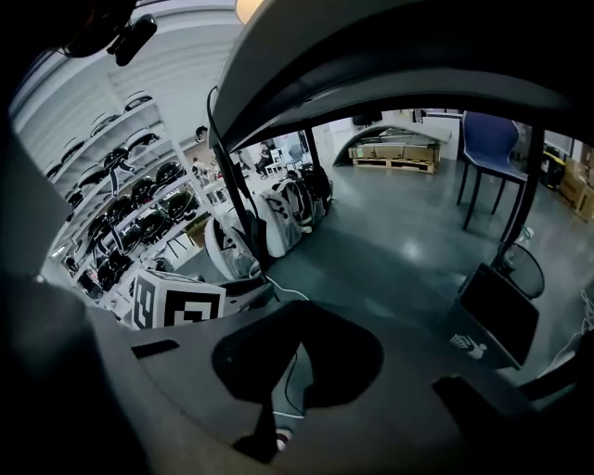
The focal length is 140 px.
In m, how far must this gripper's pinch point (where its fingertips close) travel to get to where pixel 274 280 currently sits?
0.733

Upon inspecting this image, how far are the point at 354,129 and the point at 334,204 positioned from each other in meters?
2.104

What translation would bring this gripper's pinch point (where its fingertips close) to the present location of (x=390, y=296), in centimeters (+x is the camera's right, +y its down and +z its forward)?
(39.6, 22.0, 41.9)

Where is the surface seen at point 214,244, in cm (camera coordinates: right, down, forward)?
(-47.9, 5.9, 71.1)

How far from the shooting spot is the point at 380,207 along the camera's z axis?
1.041 m

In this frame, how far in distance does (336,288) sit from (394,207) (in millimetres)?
821

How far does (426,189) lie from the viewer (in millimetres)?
1046

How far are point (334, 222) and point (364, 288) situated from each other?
0.581 metres

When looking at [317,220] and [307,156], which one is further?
[307,156]

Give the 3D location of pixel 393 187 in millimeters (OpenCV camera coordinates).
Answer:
(929, -461, 1224)

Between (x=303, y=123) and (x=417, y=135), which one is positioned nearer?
(x=303, y=123)

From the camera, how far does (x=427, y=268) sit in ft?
1.798

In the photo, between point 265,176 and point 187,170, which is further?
point 265,176

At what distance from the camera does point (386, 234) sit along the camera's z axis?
2.653 ft

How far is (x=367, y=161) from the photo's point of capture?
6.139ft

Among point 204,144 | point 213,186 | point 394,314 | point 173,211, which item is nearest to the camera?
point 394,314

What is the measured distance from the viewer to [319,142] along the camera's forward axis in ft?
9.608

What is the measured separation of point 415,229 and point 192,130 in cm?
662.6

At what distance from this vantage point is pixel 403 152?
4.623ft

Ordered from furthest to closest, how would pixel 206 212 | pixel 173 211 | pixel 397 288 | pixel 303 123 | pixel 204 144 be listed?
pixel 204 144 > pixel 206 212 > pixel 173 211 > pixel 303 123 > pixel 397 288

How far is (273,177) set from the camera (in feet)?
14.033

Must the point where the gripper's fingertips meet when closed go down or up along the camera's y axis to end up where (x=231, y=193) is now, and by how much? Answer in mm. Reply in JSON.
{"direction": "up", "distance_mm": 232}

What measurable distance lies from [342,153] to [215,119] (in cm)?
233.2

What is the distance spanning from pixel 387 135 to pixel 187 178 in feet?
8.275

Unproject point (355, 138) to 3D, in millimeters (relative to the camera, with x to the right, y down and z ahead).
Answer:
(812, -1435, 1810)

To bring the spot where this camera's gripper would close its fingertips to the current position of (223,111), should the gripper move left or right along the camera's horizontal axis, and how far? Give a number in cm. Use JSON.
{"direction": "left", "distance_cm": 13.2}

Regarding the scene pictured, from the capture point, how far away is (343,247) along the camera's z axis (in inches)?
32.96
